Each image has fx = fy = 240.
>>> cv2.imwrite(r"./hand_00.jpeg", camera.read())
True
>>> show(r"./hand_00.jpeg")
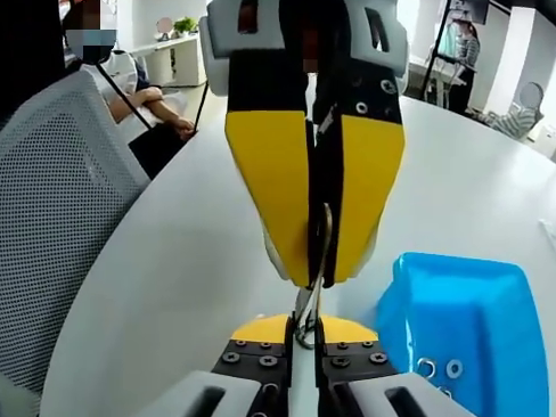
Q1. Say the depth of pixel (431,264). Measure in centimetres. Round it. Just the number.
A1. 12

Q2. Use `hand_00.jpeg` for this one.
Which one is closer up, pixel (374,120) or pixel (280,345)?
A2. pixel (374,120)

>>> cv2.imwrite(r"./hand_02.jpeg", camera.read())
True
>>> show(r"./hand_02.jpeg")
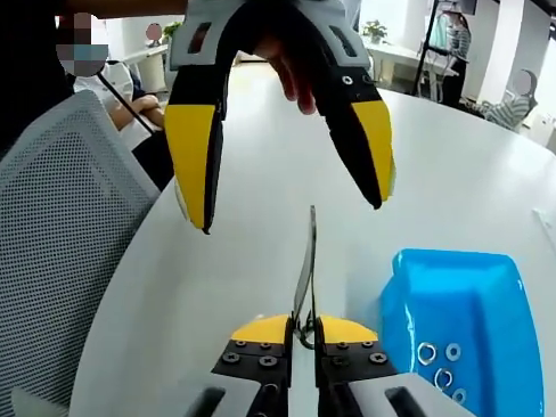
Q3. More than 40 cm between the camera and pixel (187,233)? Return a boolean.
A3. false

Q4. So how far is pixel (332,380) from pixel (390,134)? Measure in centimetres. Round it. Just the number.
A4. 10

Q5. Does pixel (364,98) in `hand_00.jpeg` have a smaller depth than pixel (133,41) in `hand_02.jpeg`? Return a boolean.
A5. true

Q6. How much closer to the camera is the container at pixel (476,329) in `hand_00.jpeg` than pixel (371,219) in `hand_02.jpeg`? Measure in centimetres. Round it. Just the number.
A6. 11

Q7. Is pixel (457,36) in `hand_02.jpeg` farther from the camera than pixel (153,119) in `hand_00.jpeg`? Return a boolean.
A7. true

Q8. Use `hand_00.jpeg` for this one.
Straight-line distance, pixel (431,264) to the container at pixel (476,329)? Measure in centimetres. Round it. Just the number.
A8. 9

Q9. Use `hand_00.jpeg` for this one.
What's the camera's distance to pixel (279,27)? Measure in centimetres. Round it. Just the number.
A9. 6

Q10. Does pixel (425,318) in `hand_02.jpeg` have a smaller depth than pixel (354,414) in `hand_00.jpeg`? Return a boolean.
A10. false

